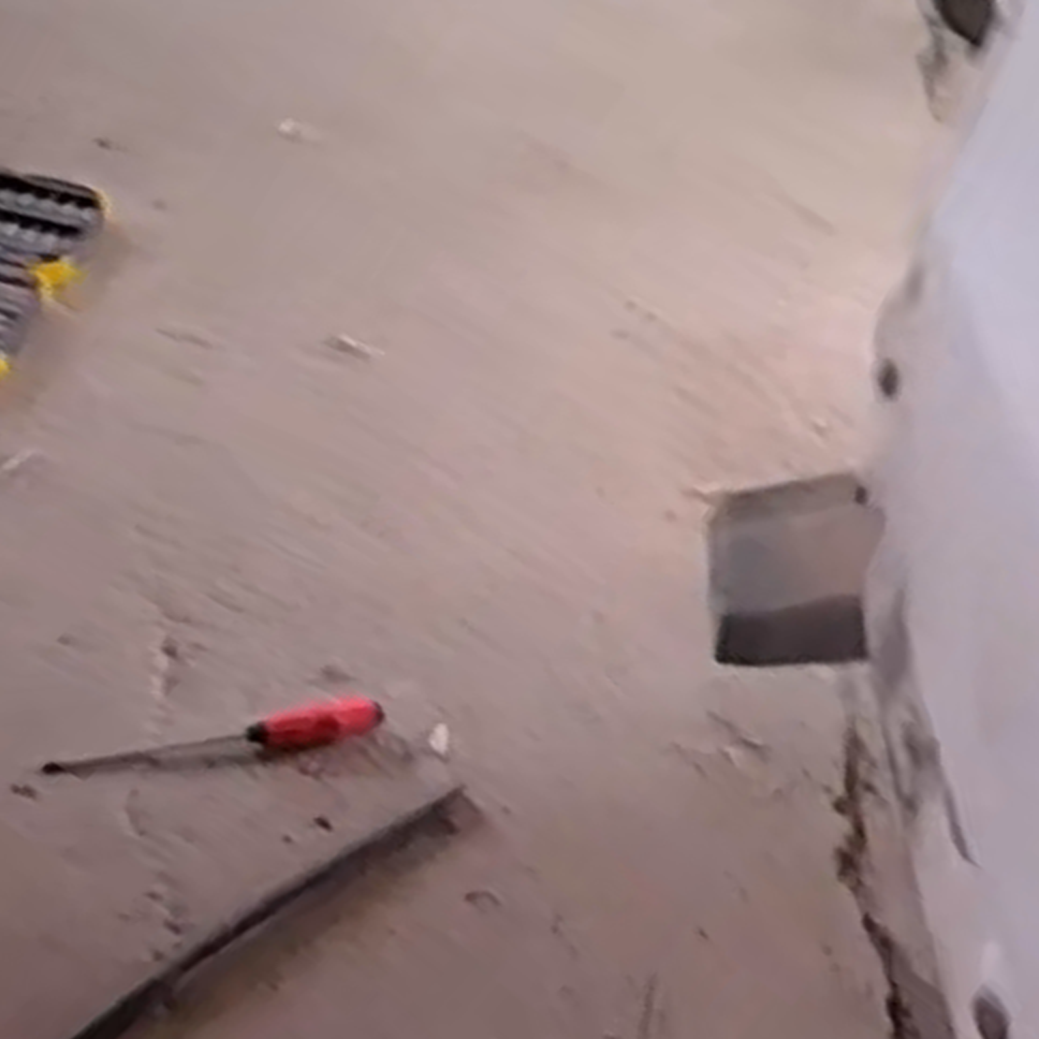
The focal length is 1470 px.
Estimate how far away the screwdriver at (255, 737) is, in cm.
114.8
